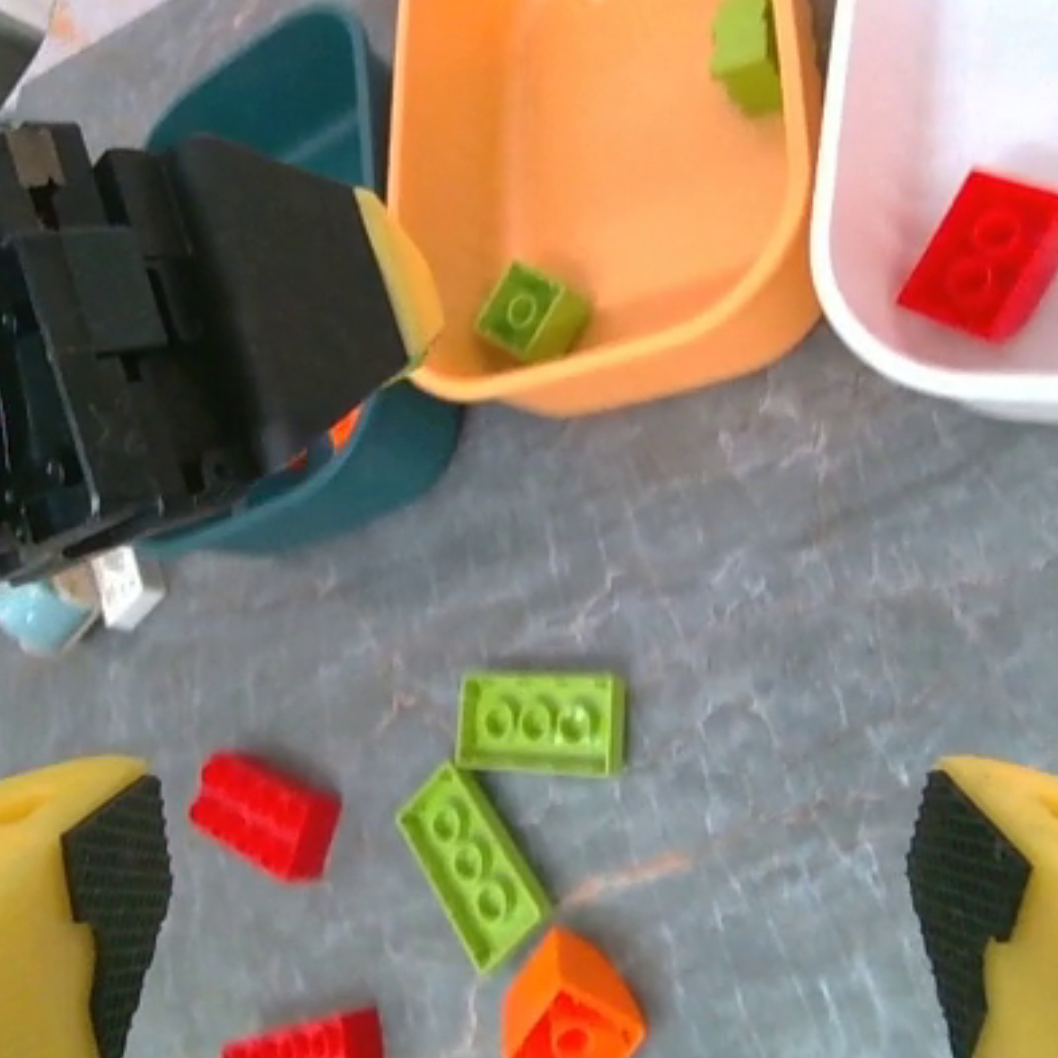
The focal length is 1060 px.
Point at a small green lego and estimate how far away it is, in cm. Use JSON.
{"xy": [526, 717], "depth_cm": 36.7}
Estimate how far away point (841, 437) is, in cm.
34.2
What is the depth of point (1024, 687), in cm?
29.0
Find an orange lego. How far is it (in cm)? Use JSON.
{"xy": [572, 1013], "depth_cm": 31.3}
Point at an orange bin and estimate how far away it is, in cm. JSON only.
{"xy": [566, 135], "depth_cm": 44.8}
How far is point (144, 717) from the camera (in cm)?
50.3
